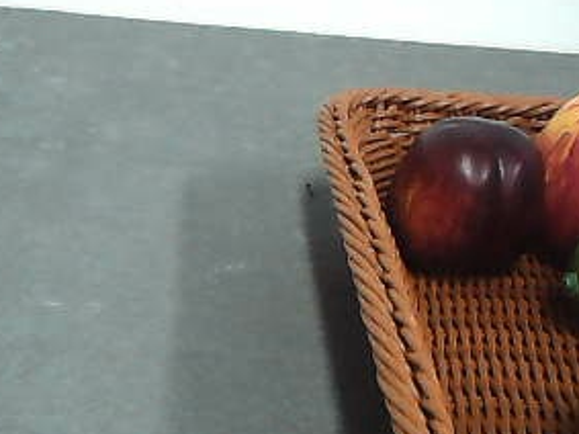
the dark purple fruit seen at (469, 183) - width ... 6.0 centimeters
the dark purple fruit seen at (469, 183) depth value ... 36.5 centimeters
